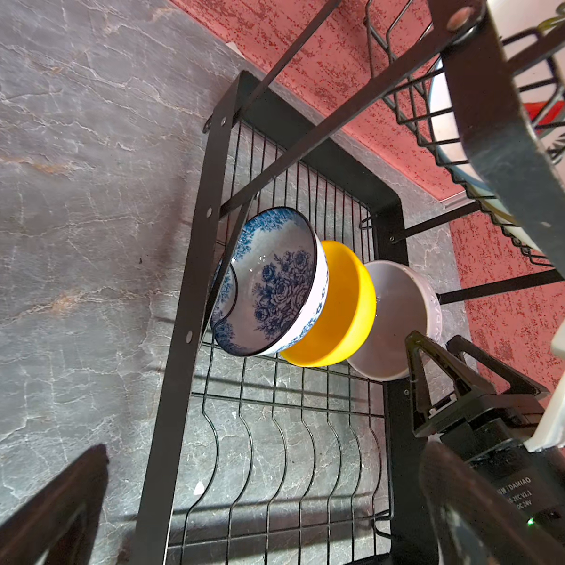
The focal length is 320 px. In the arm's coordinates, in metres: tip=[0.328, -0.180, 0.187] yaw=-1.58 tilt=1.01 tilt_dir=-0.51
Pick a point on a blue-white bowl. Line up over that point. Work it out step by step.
Blue-white bowl: pixel (270, 284)
Going straight down, the gripper lands at: (108, 436)
Offset right in the picture: about 0.113 m
Offset up in the picture: about 0.121 m
Picture right, in the arm's axes = (cos(yaw), sin(yaw)) = (cos(-1.58), sin(-1.58)) = (-0.009, -1.000)
Picture up, in the arm's axes = (-sin(yaw), cos(yaw)) = (1.000, -0.009)
Move = offset right * picture right + offset up * picture up = 0.113 * (-0.009, -1.000) + 0.121 * (1.000, -0.009) = (0.120, -0.114) m
Target = tip + move = (0.328, -0.180) + (0.120, -0.114) = (0.448, -0.294) m
Distance to move = sqrt(0.120^2 + (-0.114)^2) = 0.166 m
Lined up already (within 0.02 m)? 0.166 >= 0.02, so no
